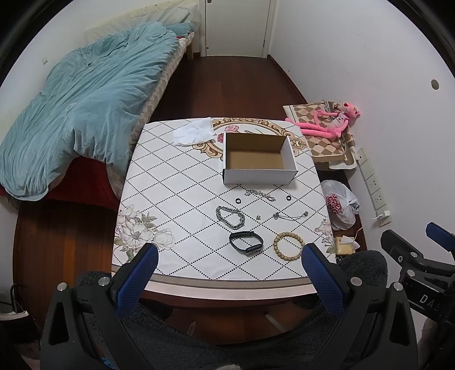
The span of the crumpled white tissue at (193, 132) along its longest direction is 0.13 m.
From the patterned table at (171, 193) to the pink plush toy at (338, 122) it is 0.94 m.
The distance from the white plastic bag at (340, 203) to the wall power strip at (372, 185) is 0.24 m.
